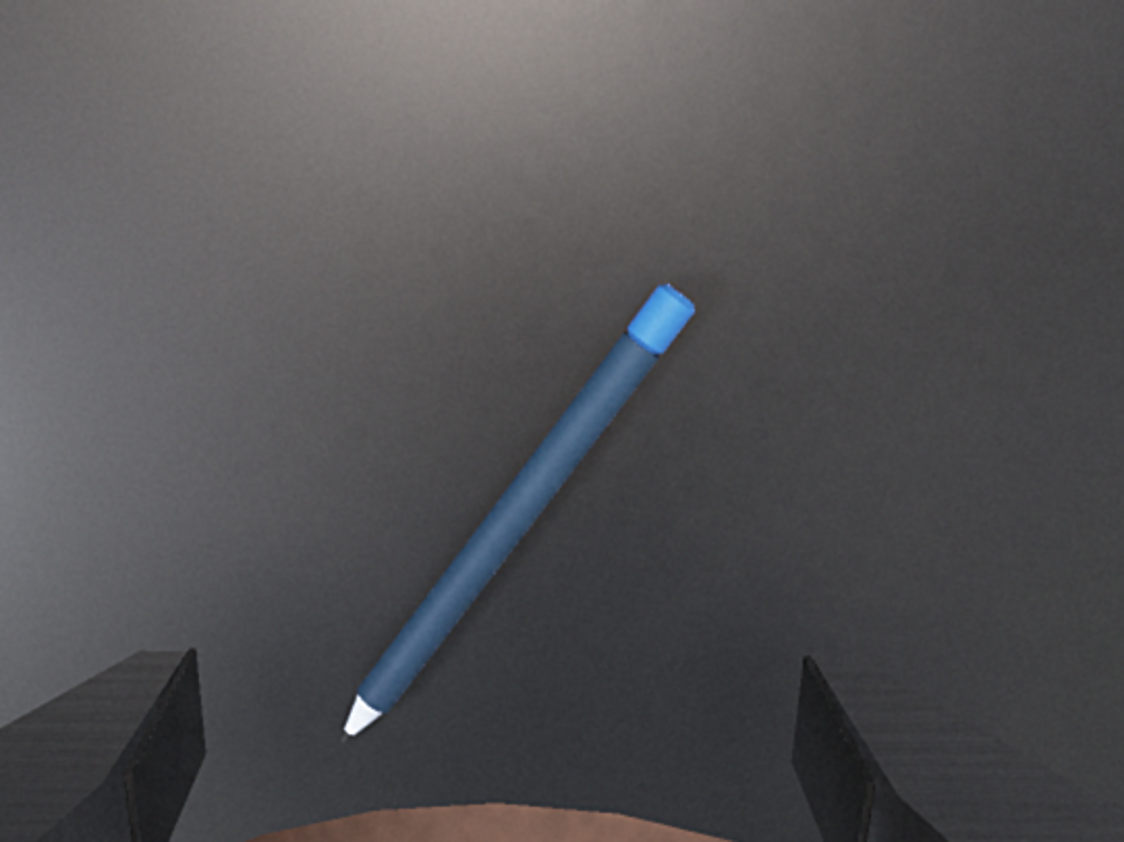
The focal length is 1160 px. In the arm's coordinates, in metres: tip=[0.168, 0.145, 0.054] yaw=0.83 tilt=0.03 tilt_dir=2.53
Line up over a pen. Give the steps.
Pen: at (521, 502)
Where the gripper would land: (501, 484)
Gap right in the image ≈ 0.004 m
Gap up in the image ≈ -0.001 m
Image right, in the arm's axes = (cos(yaw), sin(yaw)) = (cos(0.83), sin(0.83)) = (0.675, 0.738)
Image up, in the arm's axes = (-sin(yaw), cos(yaw)) = (-0.738, 0.675)
Move = gap right × image right + gap up × image up = 0.004 × (0.675, 0.738) + (-0.001) × (-0.738, 0.675) = (0.003, 0.002) m
New position = tip + move = (0.168, 0.145) + (0.003, 0.002) = (0.171, 0.147) m
Length of the move = √(0.003² + 0.002²) = 0.004 m
Lined up to begin with (within 0.02 m)? 0.004 < 0.02, so yes
